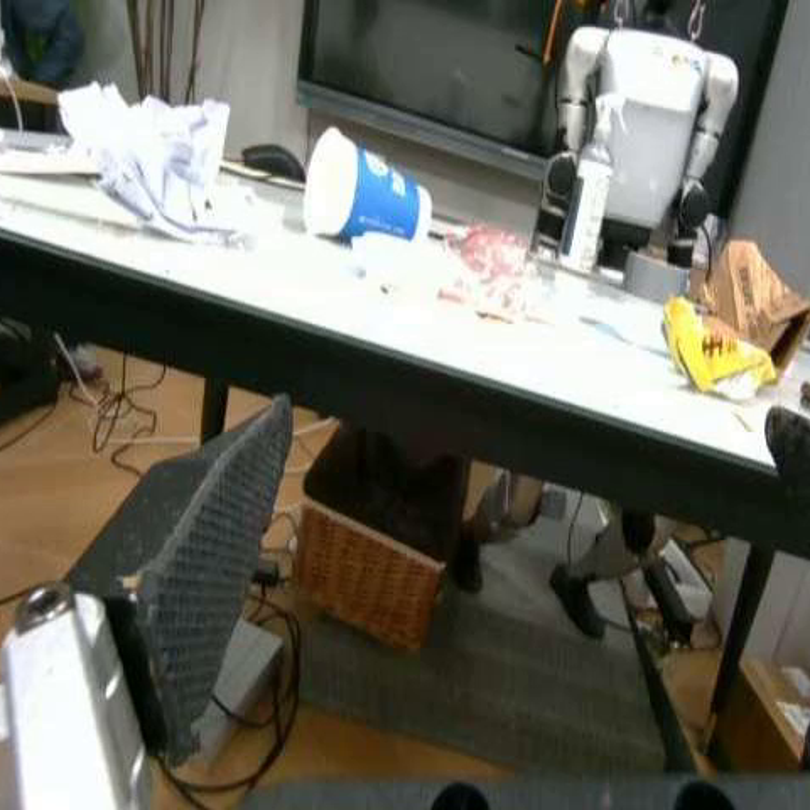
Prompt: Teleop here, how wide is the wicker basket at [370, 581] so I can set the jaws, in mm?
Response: roughly 184 mm

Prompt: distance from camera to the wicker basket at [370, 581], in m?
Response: roughly 1.127 m

